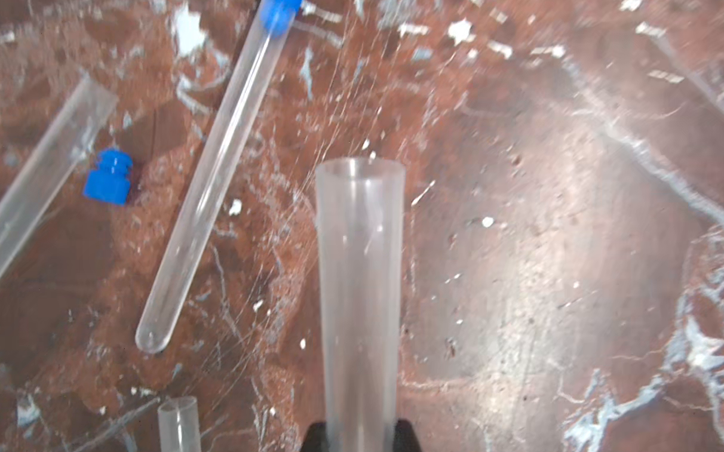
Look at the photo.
From pixel (426,375) to the capped tube seen at (218,170) it is 0.126 metres.
Measured in 3D, the distance from pixel (92,68) to pixel (135,234) is 0.073 metres.
Looking through the camera, pixel (371,11) is about 0.182 metres away.
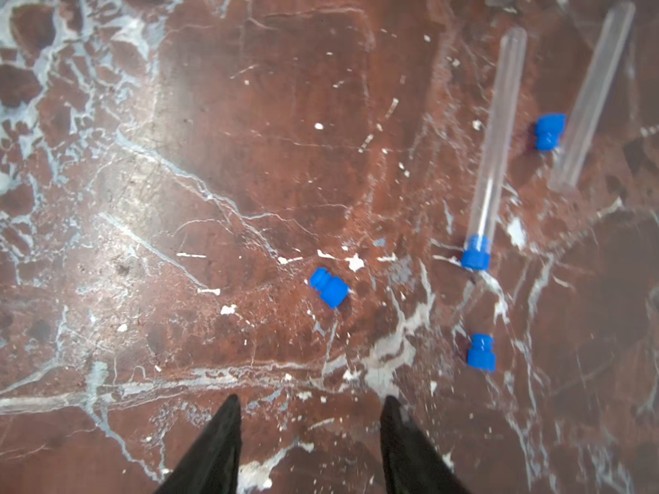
From the capped tube seen at (496,140) to the bare tube seen at (590,97) it is 0.095 metres.
Measured in 3D, the distance from the seated stopper seen at (475,256) to pixel (30,269) is 0.253 metres.
Looking through the camera, the capped tube seen at (496,140) is about 0.206 metres away.
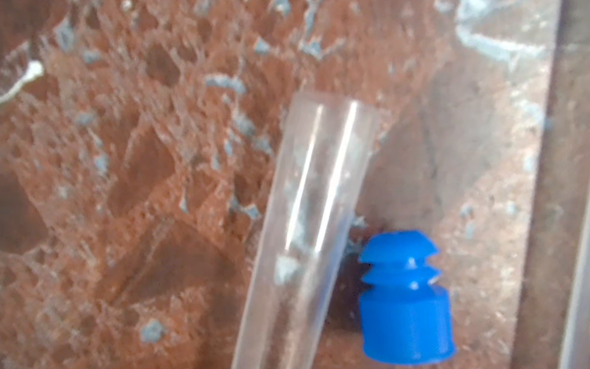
From pixel (118,111) to pixel (159,249) it is 0.026 metres.
Measured in 3D, the distance from pixel (163,94) to pixel (37,106) is 0.024 metres.
Looking through the camera, pixel (55,306) is about 0.079 metres away.
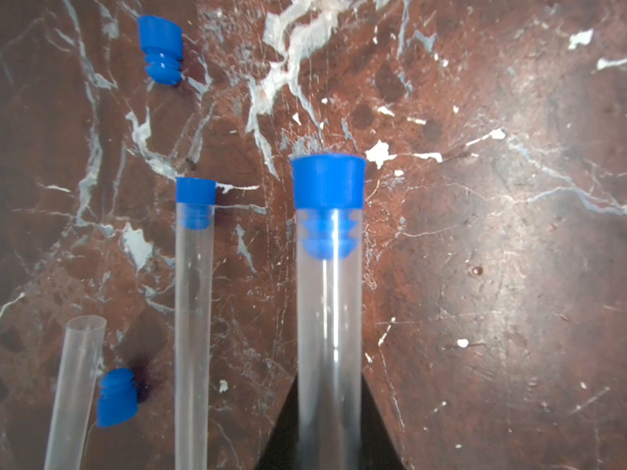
From the marble seen at (533,252) to pixel (70,230) it is 0.219 metres.
Measured in 3D, the distance from pixel (124,195) to pixel (464,115) is 0.160 metres.
Looking through the camera, the marble seen at (533,252) is about 0.100 metres away.
